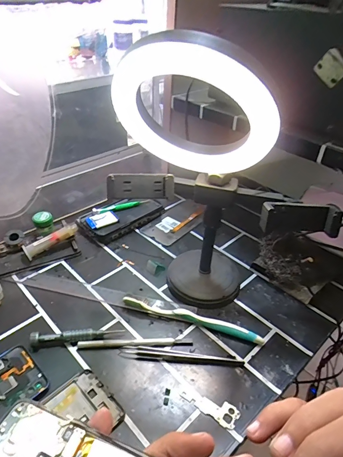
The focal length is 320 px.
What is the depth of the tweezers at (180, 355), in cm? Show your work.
Opposite edges: (119, 350), (244, 362)
Real span across the view ≈ 15.0 cm
Apparent span = √((244 − 119)² + (362 − 350)²) = 126 px
Depth = focal length × real span / apparent span = 320 × 15.0 / 126 = 38.1 cm
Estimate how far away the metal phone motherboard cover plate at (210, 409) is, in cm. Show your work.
Opposite edges: (180, 392), (234, 428)
Real span across the view ≈ 6.9 cm
Apparent span = √((234 − 180)² + (428 − 392)²) = 65 px
Depth = focal length × real span / apparent span = 320 × 6.9 / 65 = 34.0 cm
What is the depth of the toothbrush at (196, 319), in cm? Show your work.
Opposite edges: (123, 297), (261, 337)
Real span across the view ≈ 18.9 cm
Apparent span = √((261 − 123)² + (337 − 297)²) = 144 px
Depth = focal length × real span / apparent span = 320 × 18.9 / 144 = 42.0 cm
